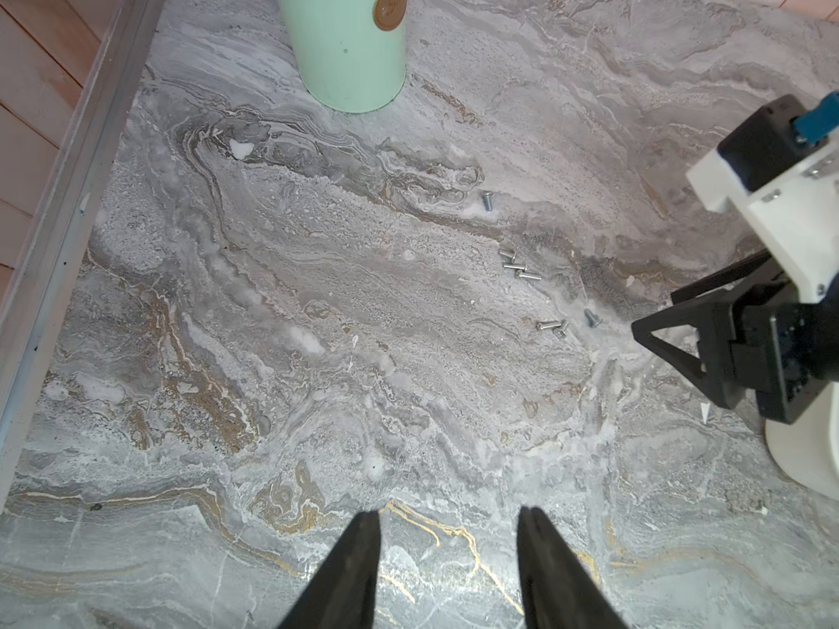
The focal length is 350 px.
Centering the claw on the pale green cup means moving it 8.0 cm left and 14.0 cm up.
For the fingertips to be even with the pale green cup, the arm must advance 28.7 cm.
